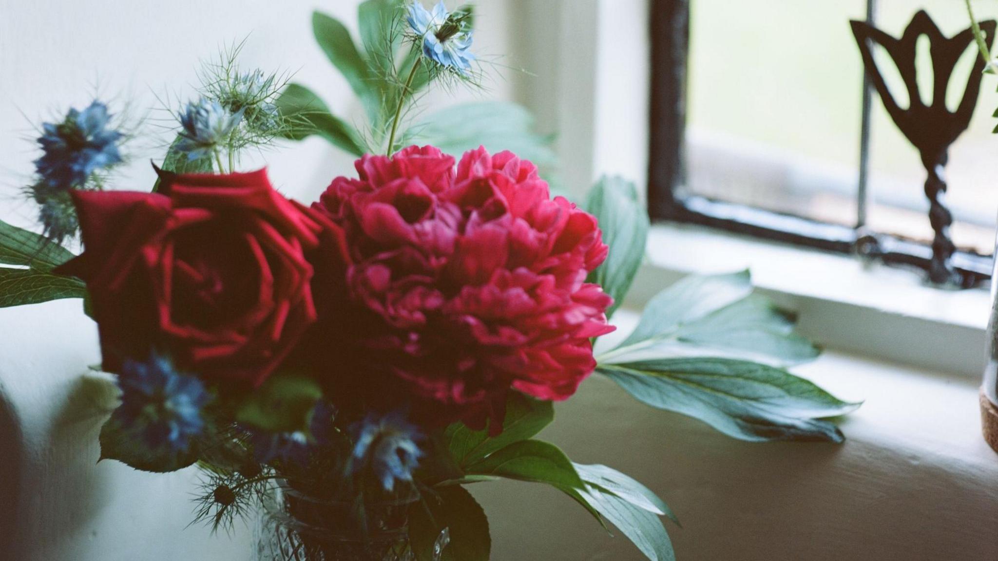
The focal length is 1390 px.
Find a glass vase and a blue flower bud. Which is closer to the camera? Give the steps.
Glass vase: pixel (336, 529), depth ≈ 58.9 cm
Blue flower bud: pixel (161, 404), depth ≈ 50.1 cm
Comparison: 50.1 < 58.9
Closer to the camera: blue flower bud
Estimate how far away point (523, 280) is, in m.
0.522
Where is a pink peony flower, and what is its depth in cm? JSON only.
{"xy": [457, 285], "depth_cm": 52.7}
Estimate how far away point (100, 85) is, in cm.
65.5
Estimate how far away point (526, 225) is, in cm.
52.9
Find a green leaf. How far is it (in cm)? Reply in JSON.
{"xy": [735, 397], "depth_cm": 69.3}
